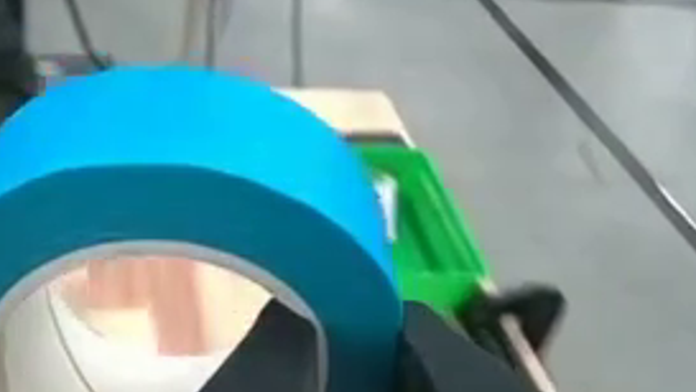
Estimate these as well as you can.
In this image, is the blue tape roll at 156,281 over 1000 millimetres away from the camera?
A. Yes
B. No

B

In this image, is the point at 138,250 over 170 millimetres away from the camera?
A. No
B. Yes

A

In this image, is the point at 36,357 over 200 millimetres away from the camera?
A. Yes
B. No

B

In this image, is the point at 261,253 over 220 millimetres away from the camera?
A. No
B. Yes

A

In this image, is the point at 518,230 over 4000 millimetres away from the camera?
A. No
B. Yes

A

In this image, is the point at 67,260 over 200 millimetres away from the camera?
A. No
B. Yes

A

